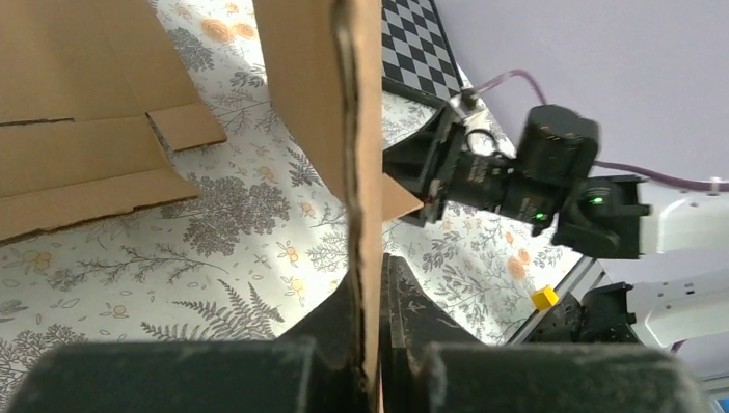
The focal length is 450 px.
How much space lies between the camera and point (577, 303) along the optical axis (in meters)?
0.62

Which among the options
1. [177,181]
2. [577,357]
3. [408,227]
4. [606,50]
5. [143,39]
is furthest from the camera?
[606,50]

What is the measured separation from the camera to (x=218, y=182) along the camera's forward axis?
0.46m

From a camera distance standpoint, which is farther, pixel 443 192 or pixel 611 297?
pixel 611 297

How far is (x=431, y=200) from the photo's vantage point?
17.59 inches

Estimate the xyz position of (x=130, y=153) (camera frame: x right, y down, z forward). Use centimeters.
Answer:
(-21.1, -4.8, 41.5)

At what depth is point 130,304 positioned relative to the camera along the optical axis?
0.36m

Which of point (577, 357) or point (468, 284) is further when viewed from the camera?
point (468, 284)

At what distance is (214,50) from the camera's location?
1.768 ft

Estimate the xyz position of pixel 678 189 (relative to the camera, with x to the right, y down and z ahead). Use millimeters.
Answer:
(295, -16, 399)

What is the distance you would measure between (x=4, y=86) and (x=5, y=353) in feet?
0.72

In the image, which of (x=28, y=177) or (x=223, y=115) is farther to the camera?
(x=223, y=115)

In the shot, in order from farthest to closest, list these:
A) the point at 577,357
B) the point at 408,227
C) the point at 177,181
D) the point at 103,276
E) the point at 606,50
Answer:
the point at 606,50 > the point at 408,227 > the point at 177,181 > the point at 103,276 > the point at 577,357

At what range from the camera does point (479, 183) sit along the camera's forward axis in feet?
1.46

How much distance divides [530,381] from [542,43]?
88.2 centimetres

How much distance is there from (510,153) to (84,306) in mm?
725

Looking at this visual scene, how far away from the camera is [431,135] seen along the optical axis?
0.45m

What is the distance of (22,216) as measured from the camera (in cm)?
34.2

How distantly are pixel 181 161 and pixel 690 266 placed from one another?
31.62 inches

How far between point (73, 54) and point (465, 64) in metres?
0.69

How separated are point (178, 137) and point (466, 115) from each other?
300 millimetres

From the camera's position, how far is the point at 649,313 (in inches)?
18.58

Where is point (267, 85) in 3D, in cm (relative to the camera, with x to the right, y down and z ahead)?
(-11.8, -14.9, 55.7)
